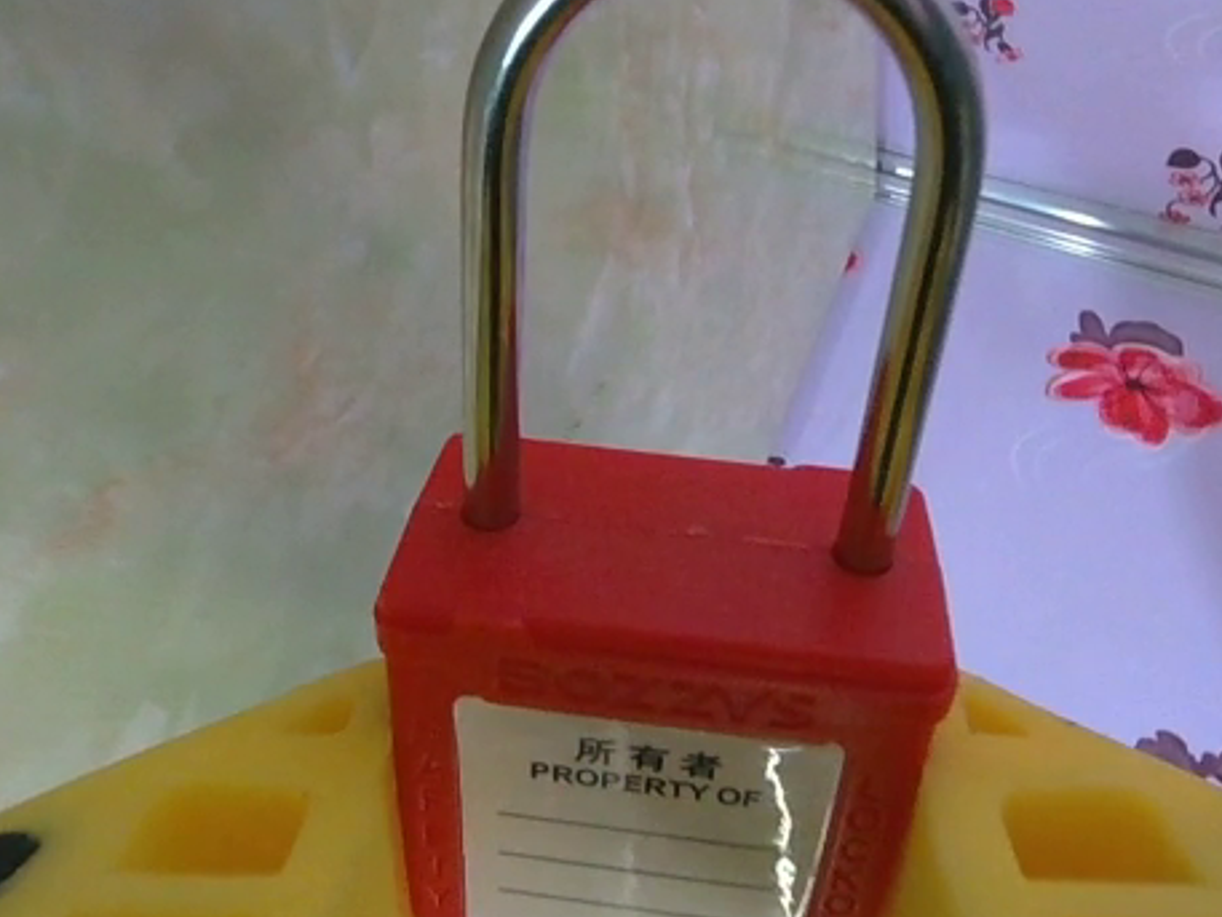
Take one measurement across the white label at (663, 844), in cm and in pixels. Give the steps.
Physical size ≈ 2.7 cm
Endpoints: (465, 818), (817, 865)
Size in pixels = sqrt((817 - 465)^2 + (865 - 818)^2) = 355 px
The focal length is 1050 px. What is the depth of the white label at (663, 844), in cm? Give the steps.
Depth = focal length * physical size / size in pixels = 1050 * 2.7 / 355 = 8.0 cm
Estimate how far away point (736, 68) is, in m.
0.403
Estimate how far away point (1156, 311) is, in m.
0.748
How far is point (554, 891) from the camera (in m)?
0.082
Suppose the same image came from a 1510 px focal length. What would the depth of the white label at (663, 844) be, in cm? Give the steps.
Depth = focal length * physical size / size in pixels = 1510 * 2.7 / 355 = 11.5 cm
